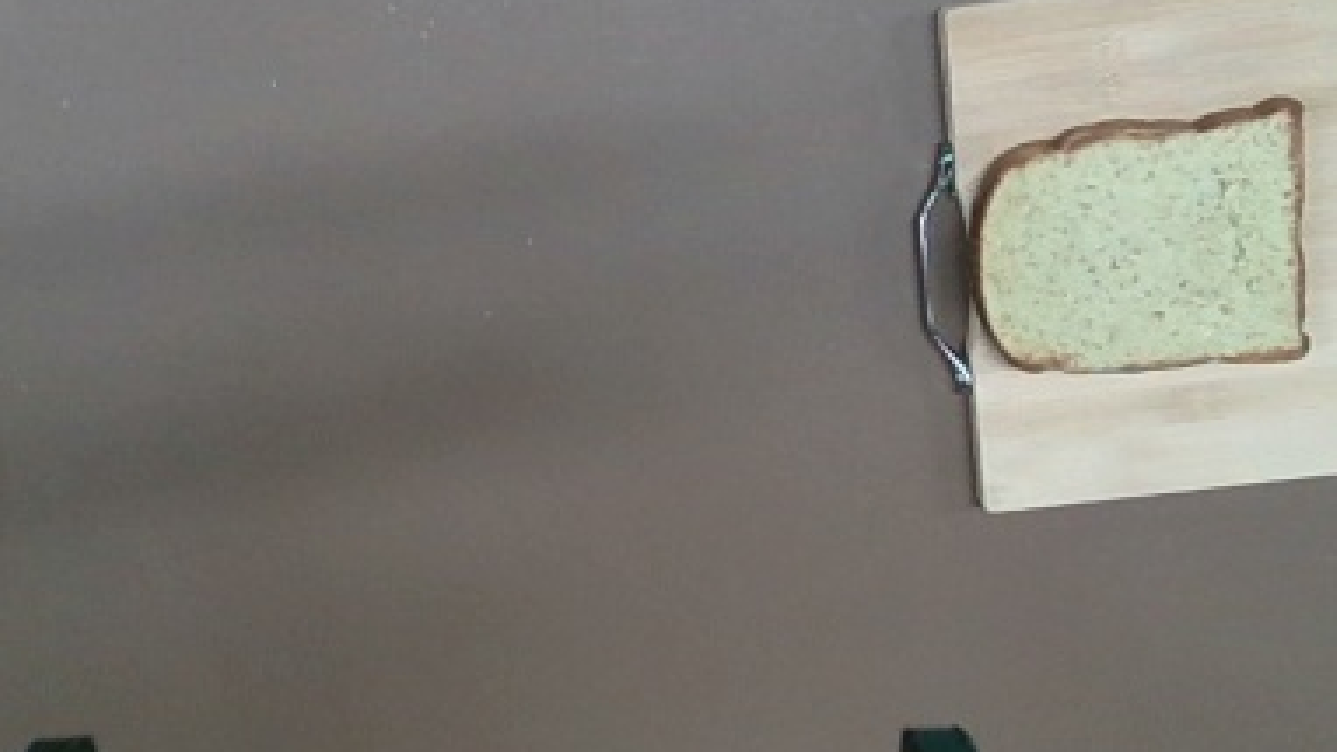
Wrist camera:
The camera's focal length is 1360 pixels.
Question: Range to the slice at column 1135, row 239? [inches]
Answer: 23.3 in

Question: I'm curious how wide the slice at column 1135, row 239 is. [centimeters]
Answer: 14.0 cm

